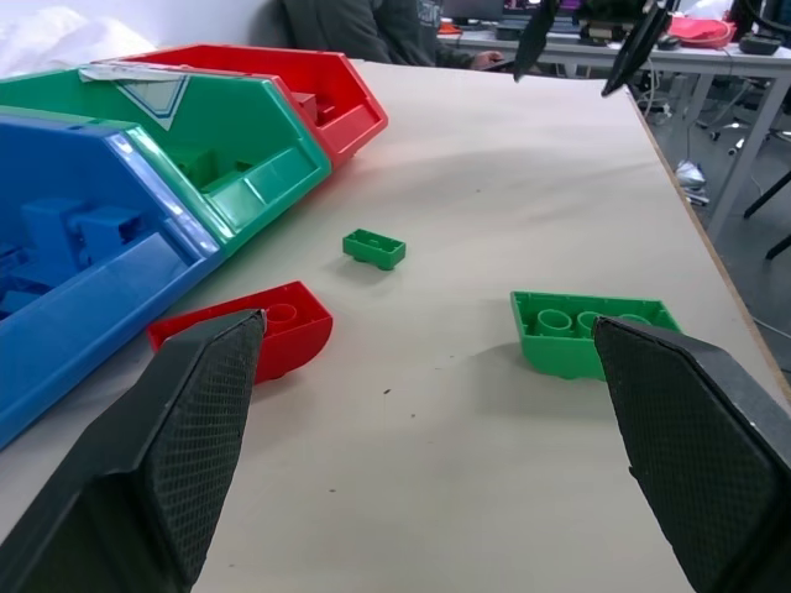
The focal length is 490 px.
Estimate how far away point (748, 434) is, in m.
0.060
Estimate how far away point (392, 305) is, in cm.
23.4
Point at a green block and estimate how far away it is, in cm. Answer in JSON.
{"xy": [368, 247], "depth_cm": 25.8}
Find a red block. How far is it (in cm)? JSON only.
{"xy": [298, 320], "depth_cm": 18.9}
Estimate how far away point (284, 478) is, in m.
0.154
